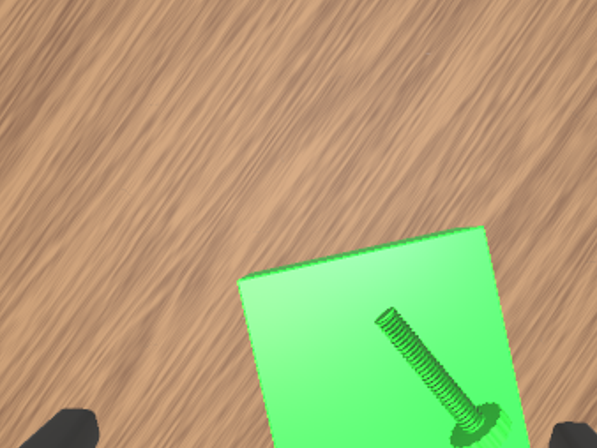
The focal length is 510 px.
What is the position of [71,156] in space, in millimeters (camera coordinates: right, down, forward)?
(-125, -37, 298)

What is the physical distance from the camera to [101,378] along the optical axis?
0.294 m

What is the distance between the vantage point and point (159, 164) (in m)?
0.296

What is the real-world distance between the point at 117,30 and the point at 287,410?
0.225 metres

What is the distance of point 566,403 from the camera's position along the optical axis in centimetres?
28.4

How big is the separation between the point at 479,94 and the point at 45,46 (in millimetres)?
245

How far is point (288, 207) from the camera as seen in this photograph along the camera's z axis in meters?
0.293

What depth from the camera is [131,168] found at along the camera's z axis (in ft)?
0.972

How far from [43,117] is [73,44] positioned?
43mm

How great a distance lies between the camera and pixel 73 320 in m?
0.295

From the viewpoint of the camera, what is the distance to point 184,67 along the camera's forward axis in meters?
0.297

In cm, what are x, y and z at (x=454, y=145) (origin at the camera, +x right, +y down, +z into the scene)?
(9.1, -4.5, 29.0)

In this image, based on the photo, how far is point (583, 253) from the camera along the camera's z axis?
0.286 meters
